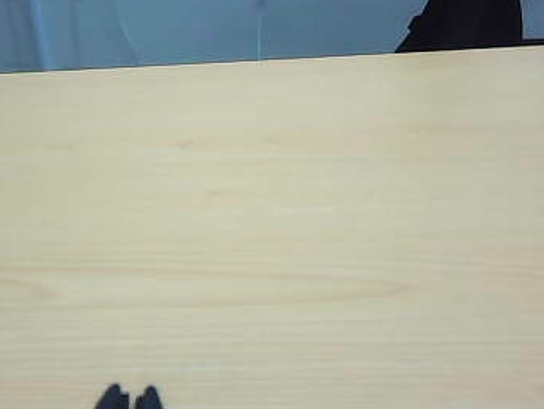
Kindly provide the distance between pixel (516, 35) and pixel (222, 19). Give it in inches.
=> 32.3 inches.
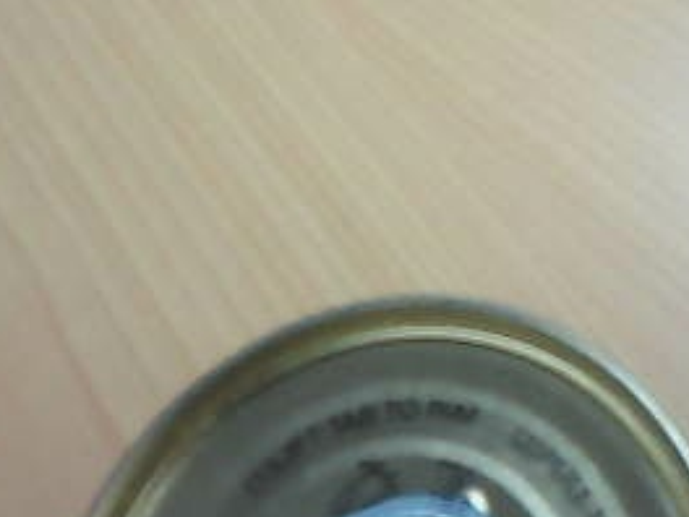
Kindly provide the distance between pixel (653, 348) and pixel (468, 343). Give it in inches.
=> 4.0 inches.
